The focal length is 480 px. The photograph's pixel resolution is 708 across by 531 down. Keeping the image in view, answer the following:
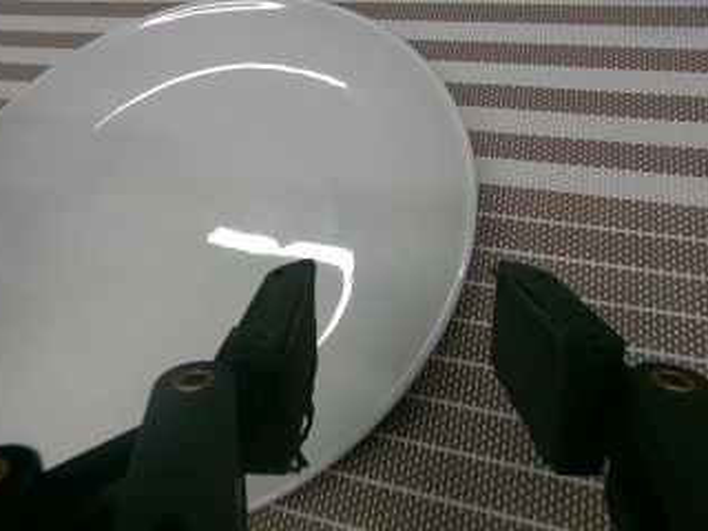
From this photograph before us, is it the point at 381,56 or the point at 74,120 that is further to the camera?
the point at 74,120

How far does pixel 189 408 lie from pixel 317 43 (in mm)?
168

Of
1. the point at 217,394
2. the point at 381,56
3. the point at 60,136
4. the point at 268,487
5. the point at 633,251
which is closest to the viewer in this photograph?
the point at 217,394

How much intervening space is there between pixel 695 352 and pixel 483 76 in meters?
0.121

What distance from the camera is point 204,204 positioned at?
0.599 feet

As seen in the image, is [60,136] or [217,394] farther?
[60,136]

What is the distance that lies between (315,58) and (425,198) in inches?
3.20

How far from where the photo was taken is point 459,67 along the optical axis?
19.0cm

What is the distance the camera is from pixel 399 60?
0.175 m

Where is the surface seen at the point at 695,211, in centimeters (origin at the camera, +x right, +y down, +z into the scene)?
(10.8, -1.7, 14.8)

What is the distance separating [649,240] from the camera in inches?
5.80

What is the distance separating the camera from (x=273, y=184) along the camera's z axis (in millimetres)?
177

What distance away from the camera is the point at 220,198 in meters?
0.182

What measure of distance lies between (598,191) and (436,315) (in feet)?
0.240

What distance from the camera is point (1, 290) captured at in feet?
0.595

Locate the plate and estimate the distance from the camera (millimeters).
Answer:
(171,222), 184 millimeters

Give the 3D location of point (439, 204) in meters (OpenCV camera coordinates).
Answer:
(0.027, -0.019, 0.150)

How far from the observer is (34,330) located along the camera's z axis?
175mm
